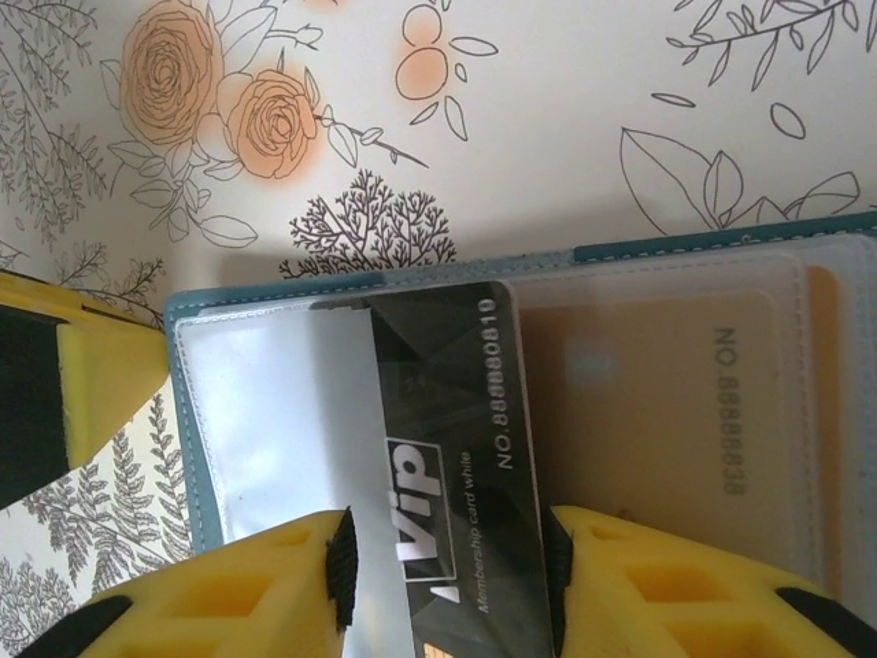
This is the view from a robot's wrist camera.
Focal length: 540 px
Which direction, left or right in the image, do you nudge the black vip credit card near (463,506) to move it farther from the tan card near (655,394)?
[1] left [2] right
1
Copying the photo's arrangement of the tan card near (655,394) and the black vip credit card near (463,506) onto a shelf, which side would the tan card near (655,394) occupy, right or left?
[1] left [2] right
2
